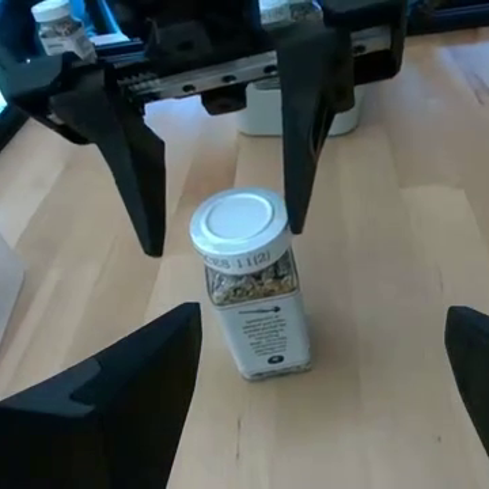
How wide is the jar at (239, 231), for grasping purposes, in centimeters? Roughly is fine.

4 centimeters.

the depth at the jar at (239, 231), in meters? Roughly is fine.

0.19 meters.

